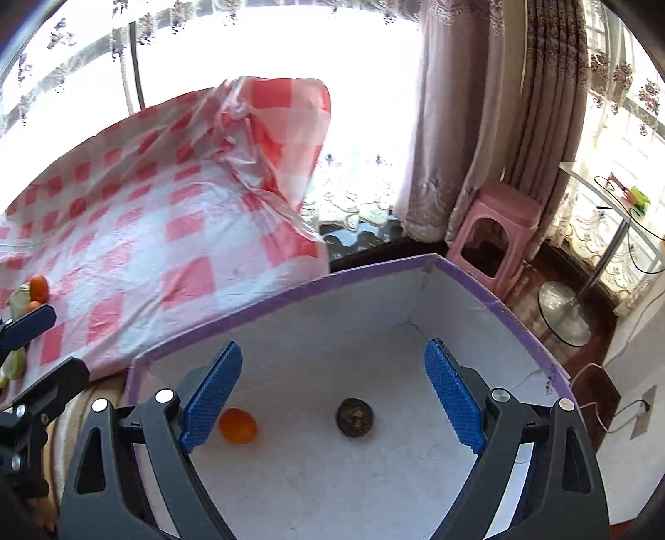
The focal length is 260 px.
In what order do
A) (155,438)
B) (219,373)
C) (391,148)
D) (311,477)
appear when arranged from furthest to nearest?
(391,148) > (311,477) > (219,373) > (155,438)

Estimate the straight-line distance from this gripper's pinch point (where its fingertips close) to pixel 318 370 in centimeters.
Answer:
16.1

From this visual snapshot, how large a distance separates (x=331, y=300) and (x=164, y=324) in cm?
15.4

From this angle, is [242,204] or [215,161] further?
[215,161]

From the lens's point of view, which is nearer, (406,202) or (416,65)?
(416,65)

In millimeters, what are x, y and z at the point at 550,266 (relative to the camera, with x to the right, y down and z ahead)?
(1385, -61, 1202)

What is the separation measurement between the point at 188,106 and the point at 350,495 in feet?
2.613

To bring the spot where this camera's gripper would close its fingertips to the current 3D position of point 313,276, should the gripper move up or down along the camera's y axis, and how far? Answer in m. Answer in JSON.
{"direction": "up", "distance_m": 0.035}

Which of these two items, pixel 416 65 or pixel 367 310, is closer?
pixel 367 310

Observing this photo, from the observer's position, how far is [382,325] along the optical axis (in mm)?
294

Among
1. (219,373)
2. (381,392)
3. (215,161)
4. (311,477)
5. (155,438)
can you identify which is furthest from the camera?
(215,161)

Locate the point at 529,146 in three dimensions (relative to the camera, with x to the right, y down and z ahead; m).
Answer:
(0.968, -0.639, 0.872)

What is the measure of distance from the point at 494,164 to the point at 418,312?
1039mm

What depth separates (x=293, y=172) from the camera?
36.5 cm

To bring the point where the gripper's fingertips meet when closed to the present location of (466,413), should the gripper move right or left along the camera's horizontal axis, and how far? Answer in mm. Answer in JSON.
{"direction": "right", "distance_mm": 42}

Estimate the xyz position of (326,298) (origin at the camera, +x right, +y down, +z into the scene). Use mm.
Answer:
(-7, 21, 226)

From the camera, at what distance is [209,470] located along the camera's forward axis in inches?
7.17

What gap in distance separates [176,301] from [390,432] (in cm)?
24.5

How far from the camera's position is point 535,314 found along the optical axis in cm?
101.7

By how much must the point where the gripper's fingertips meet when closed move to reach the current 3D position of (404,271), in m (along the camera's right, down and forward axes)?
(0.065, -0.040, 0.107)

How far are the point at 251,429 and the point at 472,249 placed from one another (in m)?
1.290

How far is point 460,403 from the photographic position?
0.073 metres

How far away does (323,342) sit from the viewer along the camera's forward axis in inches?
10.60

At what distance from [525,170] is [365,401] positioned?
4.430 ft

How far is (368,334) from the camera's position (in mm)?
296

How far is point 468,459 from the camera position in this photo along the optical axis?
0.188 meters

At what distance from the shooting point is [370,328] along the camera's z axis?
0.949 feet
